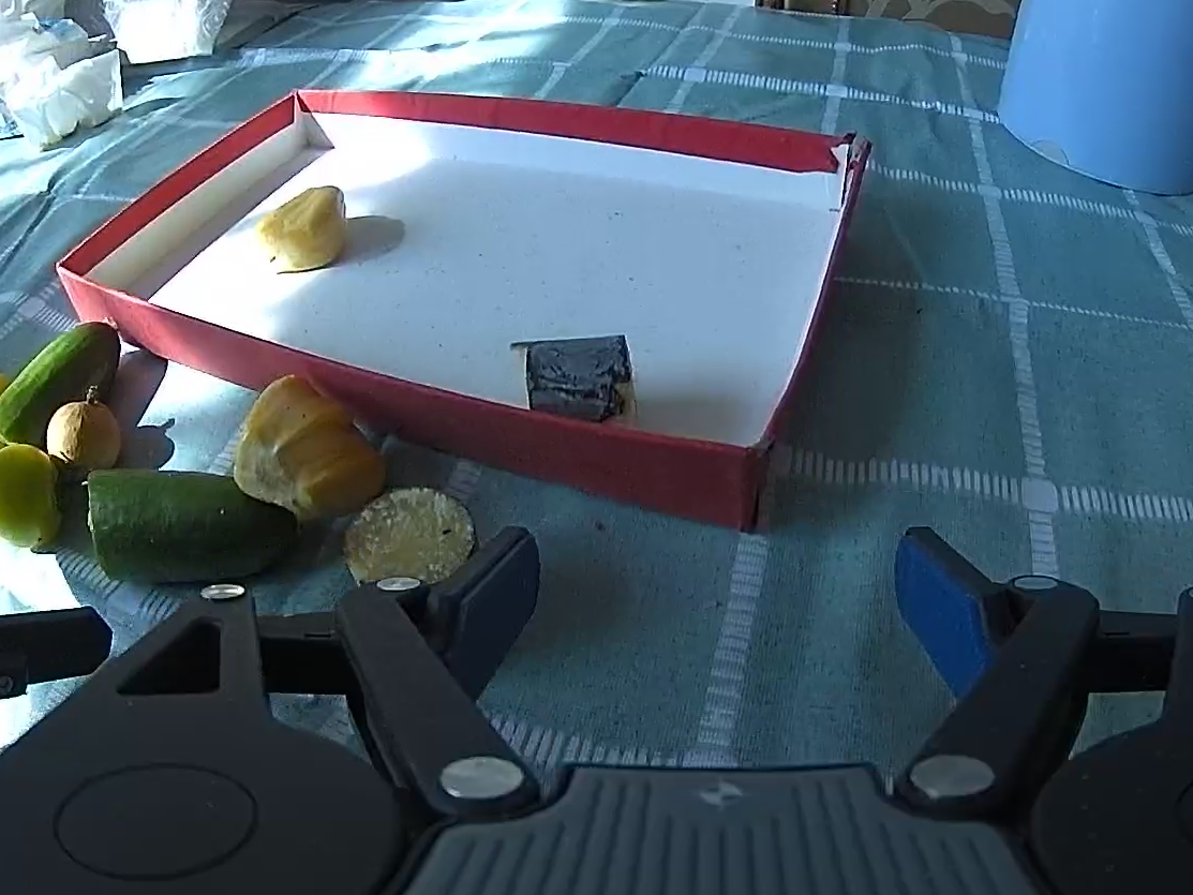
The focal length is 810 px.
Were both items moved onto the same ray from the camera without changing their distances, which would be the occluded one, the blue kettle or the dark chunk?
The blue kettle

If you edit the photo so the blue kettle and the dark chunk trade places, would the blue kettle then be on the left or right of the dark chunk?
Left

To slide the blue kettle away from the dark chunk, which way should I push it, left or right, from the camera's view?
Right

If the dark chunk and the blue kettle were each packed in a box cut exactly to size, which box would the blue kettle go into, the smaller box or the bigger box?
The bigger box

Could a hand that only just wraps around the dark chunk manage to wrap around the blue kettle?
No

